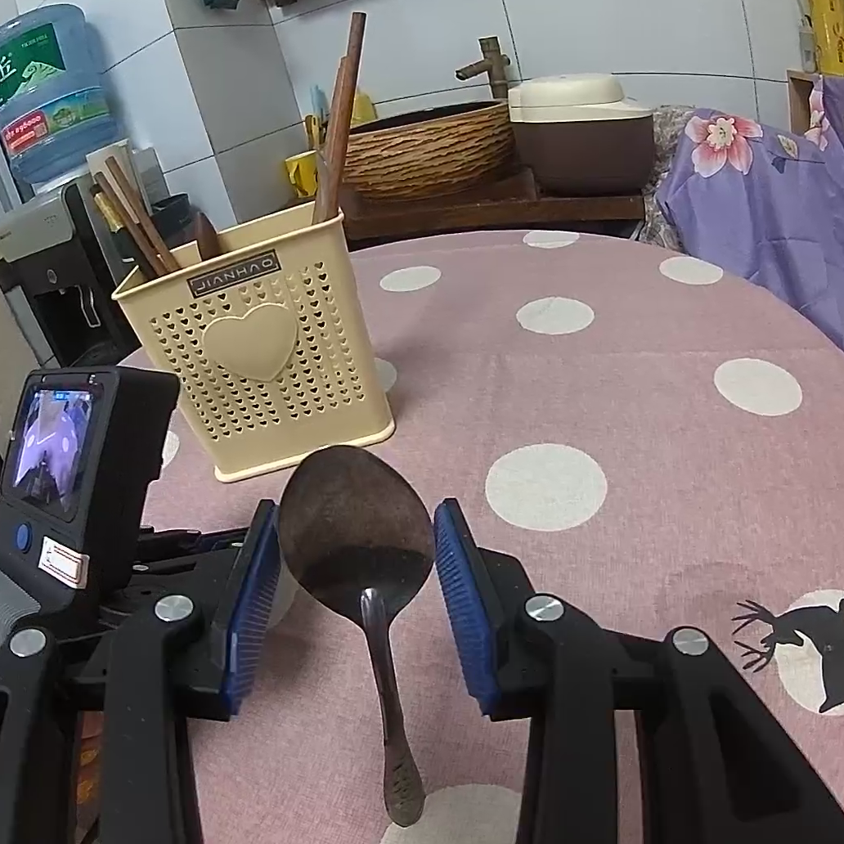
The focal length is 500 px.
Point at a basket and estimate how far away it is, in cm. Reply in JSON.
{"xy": [264, 339], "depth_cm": 29.2}
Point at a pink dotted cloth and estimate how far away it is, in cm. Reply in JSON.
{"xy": [723, 505], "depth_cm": 21.5}
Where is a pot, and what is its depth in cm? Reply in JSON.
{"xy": [582, 136], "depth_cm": 60.9}
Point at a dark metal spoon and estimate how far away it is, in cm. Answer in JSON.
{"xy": [355, 527], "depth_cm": 11.4}
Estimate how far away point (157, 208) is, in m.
0.917
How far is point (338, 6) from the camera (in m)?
1.000
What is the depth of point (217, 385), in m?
0.307
